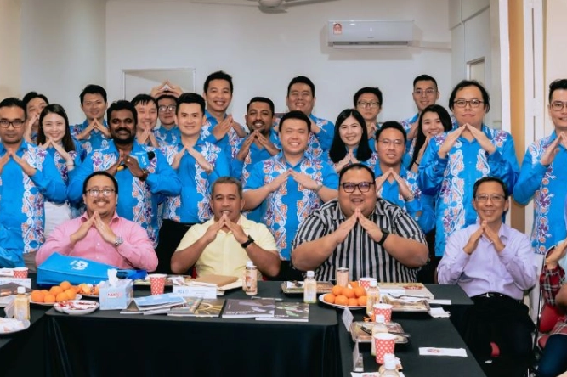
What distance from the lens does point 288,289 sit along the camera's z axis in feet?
11.2

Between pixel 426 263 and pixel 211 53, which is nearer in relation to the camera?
pixel 426 263

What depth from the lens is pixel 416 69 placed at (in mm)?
8553

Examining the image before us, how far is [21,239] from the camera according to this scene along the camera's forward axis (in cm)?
439

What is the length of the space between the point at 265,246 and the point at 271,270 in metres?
0.12

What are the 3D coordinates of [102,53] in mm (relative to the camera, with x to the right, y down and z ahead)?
(-1929, -1445, 8626)

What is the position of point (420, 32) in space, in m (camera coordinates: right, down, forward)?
(1.34, -1.55, 8.52)

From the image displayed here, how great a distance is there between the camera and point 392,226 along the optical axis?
394cm

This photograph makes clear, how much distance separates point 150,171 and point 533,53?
2.53m

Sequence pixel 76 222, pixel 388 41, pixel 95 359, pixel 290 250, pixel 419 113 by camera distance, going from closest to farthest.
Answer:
pixel 95 359 → pixel 76 222 → pixel 290 250 → pixel 419 113 → pixel 388 41

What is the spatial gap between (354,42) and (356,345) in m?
5.95

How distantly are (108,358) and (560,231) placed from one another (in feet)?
8.81

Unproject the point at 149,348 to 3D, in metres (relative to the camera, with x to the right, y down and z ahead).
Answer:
(-0.49, 0.58, 2.95)

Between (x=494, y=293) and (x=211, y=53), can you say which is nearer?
(x=494, y=293)

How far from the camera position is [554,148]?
466 cm

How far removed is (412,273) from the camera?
401 centimetres

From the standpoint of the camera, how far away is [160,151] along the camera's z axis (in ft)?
15.7

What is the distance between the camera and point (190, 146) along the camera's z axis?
4.73 m

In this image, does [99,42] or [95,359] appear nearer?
[95,359]

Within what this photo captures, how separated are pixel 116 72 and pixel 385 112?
113 inches

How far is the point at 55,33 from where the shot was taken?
284 inches

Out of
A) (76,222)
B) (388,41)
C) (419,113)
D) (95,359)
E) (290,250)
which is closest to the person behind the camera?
(95,359)

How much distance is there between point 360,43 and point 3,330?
6.13 meters
